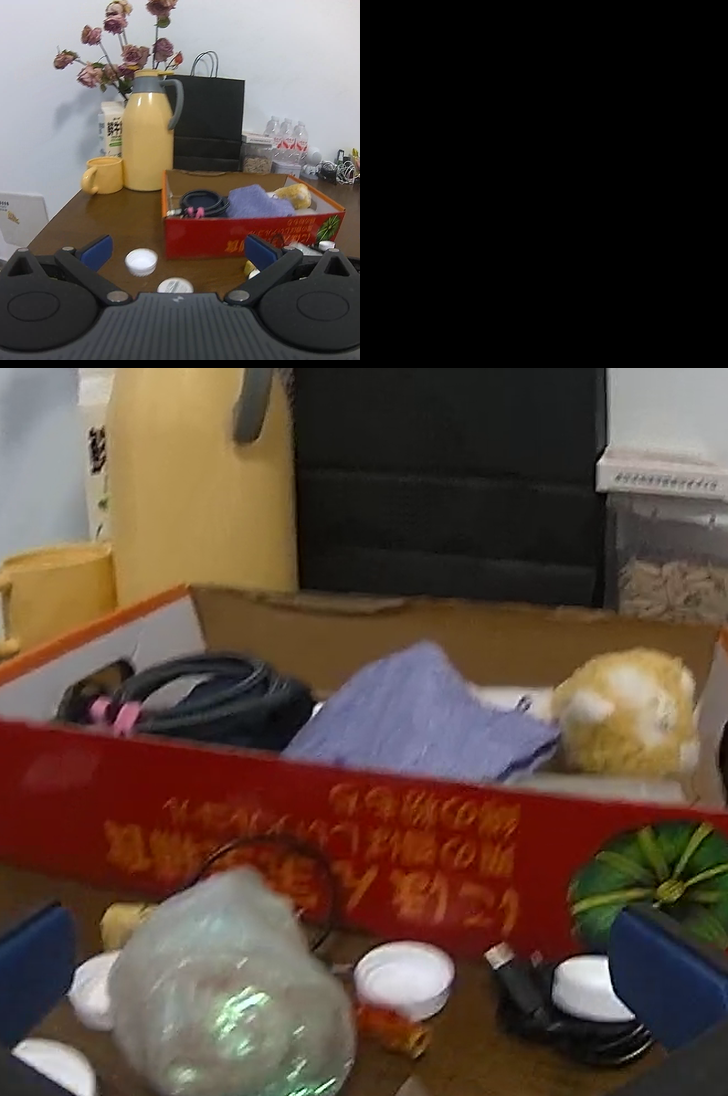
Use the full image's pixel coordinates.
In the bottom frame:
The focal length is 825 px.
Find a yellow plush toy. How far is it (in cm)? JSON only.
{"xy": [632, 706], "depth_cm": 29.4}
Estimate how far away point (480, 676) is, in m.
0.467
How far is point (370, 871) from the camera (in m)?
0.267
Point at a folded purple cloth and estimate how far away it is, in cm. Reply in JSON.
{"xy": [422, 711], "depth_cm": 32.4}
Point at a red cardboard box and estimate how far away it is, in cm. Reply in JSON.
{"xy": [378, 858], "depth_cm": 26.3}
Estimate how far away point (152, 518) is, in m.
0.556
